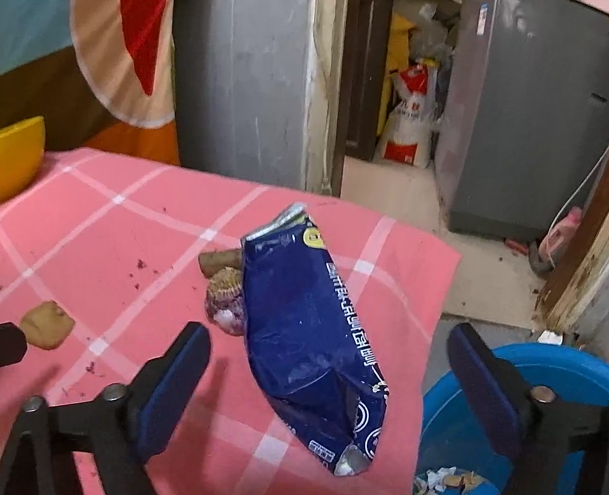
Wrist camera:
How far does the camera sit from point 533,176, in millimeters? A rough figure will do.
802 mm
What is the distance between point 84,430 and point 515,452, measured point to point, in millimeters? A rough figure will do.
100 mm
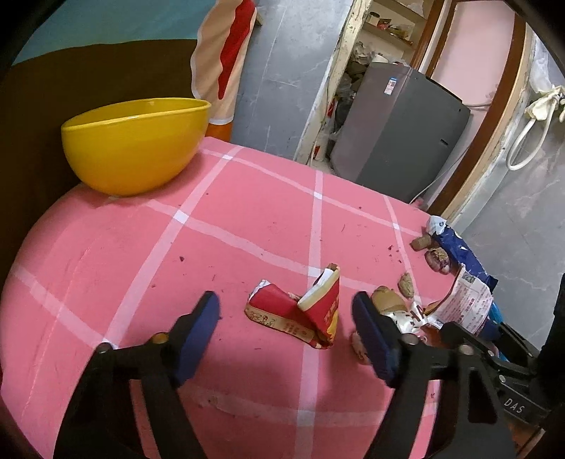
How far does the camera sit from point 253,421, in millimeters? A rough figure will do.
73 mm
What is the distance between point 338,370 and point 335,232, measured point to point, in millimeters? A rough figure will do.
124 mm
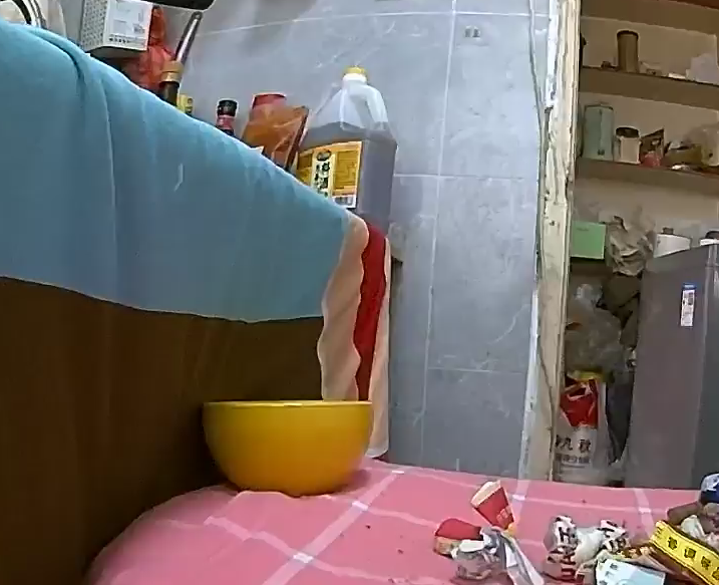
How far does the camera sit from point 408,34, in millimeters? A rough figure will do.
960 mm
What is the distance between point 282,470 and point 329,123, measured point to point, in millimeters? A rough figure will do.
542 mm
